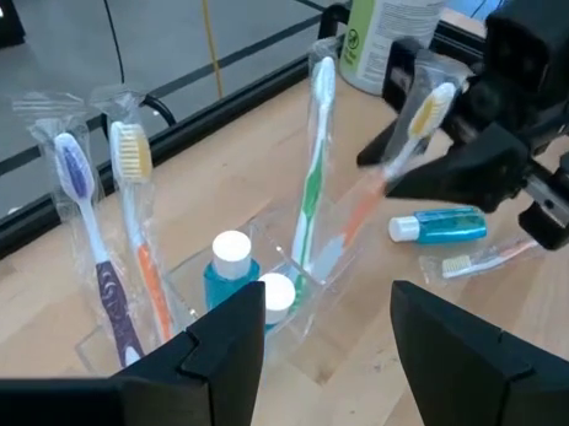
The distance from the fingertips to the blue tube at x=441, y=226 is 11.2 in.
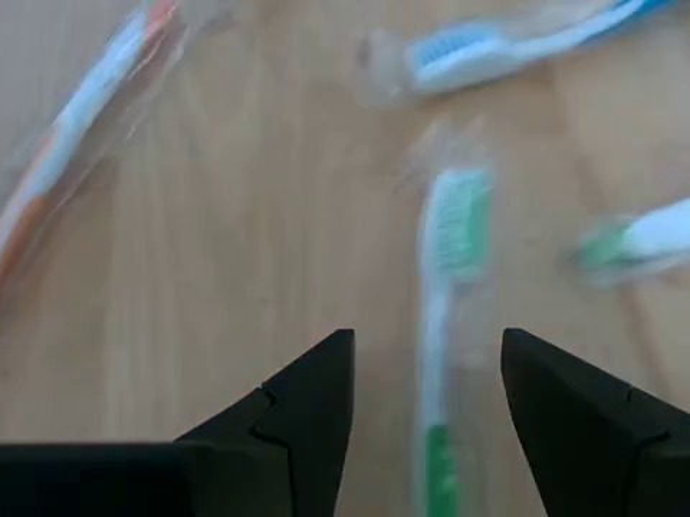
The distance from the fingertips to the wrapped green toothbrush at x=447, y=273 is 0.8 in.
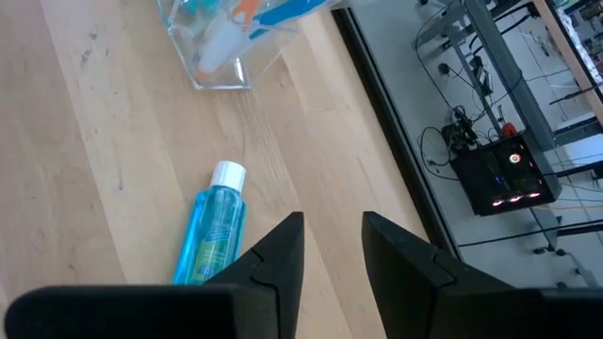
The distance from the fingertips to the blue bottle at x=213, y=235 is 4.3 in.
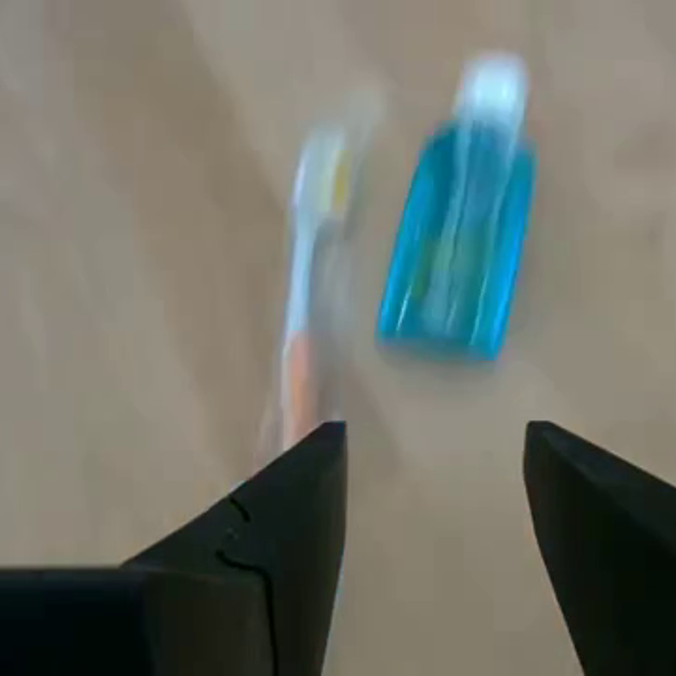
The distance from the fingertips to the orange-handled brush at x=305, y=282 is 3.6 in.
